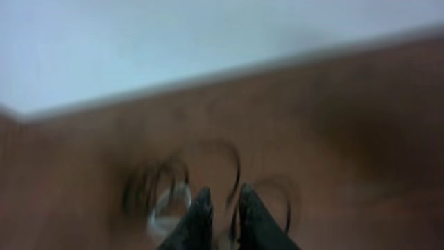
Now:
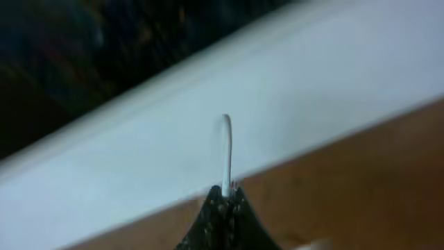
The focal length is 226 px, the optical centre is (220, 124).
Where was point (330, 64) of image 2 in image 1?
out of view
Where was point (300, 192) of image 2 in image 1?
[364, 97]
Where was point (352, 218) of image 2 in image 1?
[435, 138]
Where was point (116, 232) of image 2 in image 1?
[127, 109]
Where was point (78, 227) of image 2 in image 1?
[85, 95]
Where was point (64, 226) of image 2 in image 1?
[70, 90]
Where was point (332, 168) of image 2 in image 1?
[420, 76]
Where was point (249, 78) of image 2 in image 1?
out of view
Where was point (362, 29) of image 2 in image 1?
out of view
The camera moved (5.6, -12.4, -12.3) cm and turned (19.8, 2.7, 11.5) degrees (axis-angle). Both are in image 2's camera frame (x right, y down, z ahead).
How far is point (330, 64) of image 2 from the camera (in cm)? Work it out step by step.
In image 1: out of view, so can't triangulate
Depth by eye ≈ 50.2 cm
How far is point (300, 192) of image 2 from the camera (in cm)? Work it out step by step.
In image 1: (364, 97)
Lens distortion: small
Without the rotation = (364, 97) rotated by (-19.8, -2.7, -11.5) degrees = (349, 148)
Shift in x = 349 - 300 = 49 px
Pixels from centre = 349 - 220 = 129 px
Depth = (focal length · move right - pixels from centre · move ahead) / shift = (226 · 5.6 - 129 · (-12.3)) / 49 = (1265.6 - (-1586.7)) / 49 = 2852.3 / 49 = 58.2 cm
